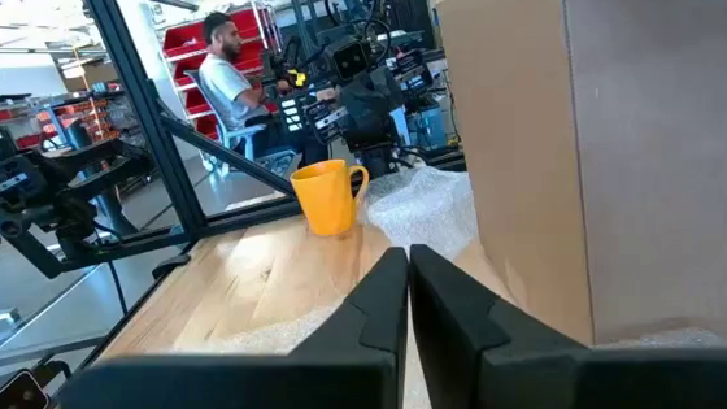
Between the surface at [220, 346] and the surface at [418, 231], the one that comes first in depth is the surface at [220, 346].
Comparing the surface at [21, 86] and the surface at [601, 111], the more distant object is the surface at [21, 86].
The Euclidean distance from the surface at [336, 259] to the surface at [81, 136] measures 259 cm.
